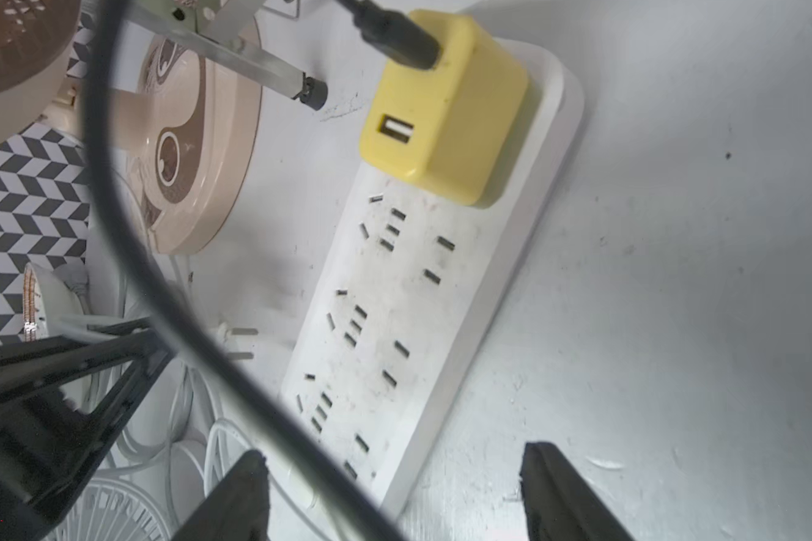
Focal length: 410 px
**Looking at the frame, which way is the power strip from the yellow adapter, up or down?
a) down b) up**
a)

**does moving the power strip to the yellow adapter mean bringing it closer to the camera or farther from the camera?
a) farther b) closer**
b)

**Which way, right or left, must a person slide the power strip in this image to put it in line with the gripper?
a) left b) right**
a)

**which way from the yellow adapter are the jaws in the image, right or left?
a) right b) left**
b)

